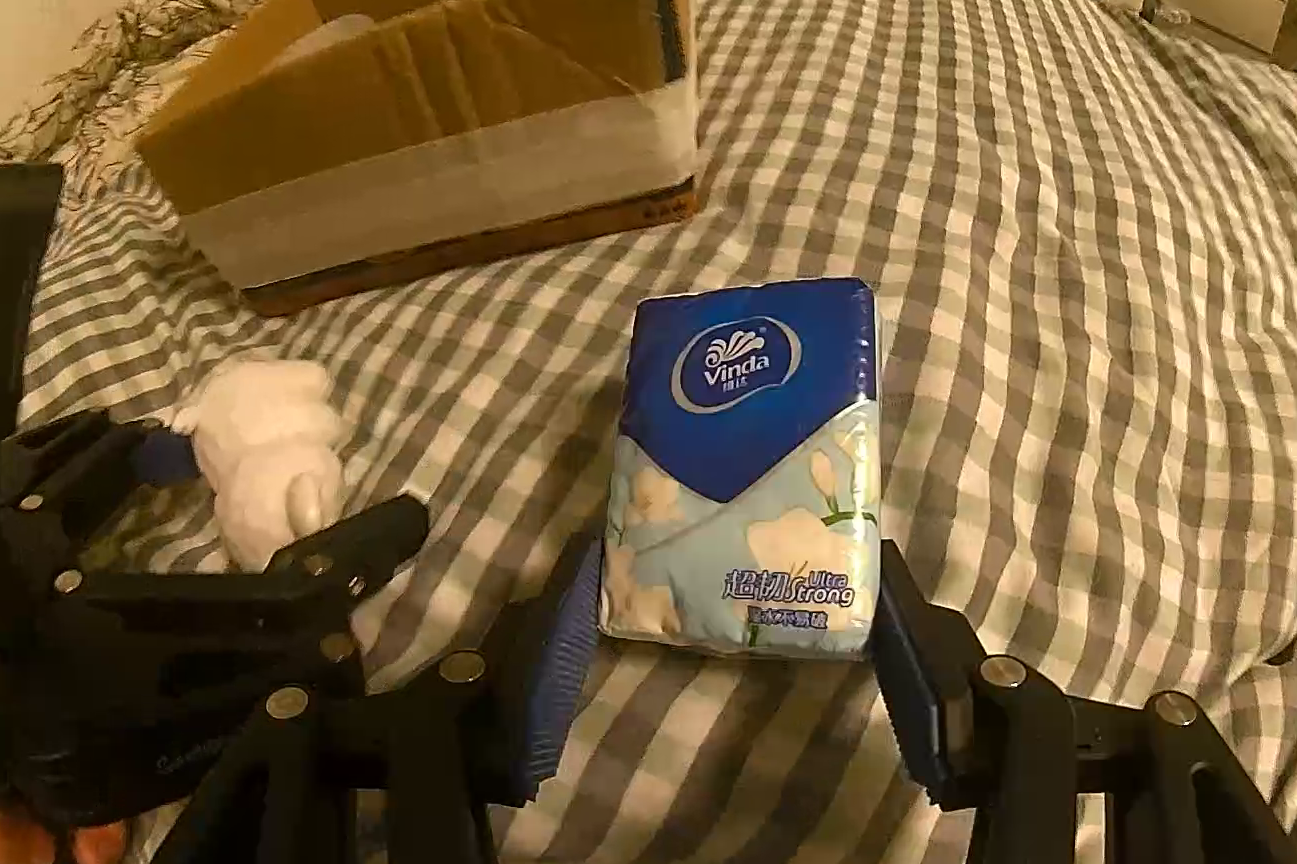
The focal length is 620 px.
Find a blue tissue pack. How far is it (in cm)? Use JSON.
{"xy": [741, 516], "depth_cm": 10.4}
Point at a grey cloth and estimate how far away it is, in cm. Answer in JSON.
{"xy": [1208, 354], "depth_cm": 17.6}
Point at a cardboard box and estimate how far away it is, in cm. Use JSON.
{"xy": [496, 119], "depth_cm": 17.2}
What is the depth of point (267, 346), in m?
0.21
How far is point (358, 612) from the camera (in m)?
0.14
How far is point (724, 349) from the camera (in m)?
0.12
